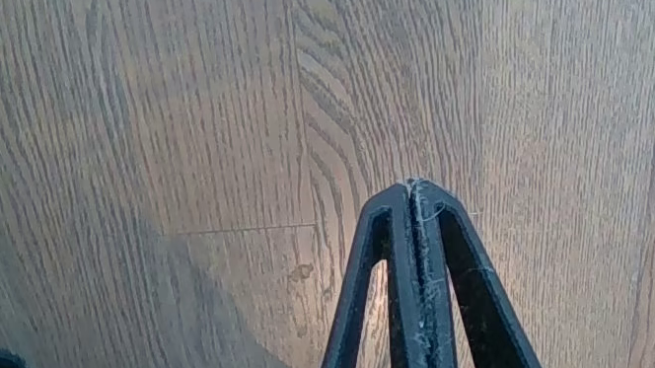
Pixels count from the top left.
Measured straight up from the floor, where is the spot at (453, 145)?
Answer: 0 millimetres.
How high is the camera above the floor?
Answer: 441 millimetres.
